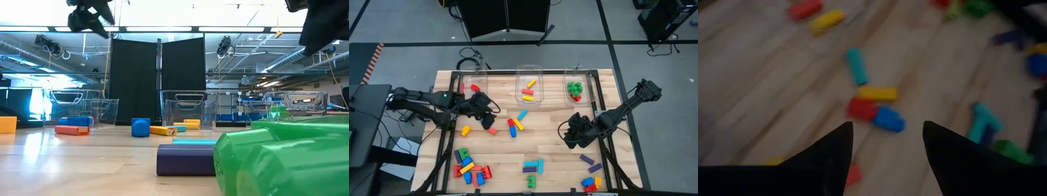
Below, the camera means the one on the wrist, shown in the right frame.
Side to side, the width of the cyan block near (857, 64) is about 3.3 centimetres.
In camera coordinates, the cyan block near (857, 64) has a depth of 34.5 centimetres.
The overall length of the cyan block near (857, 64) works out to 8.0 centimetres.
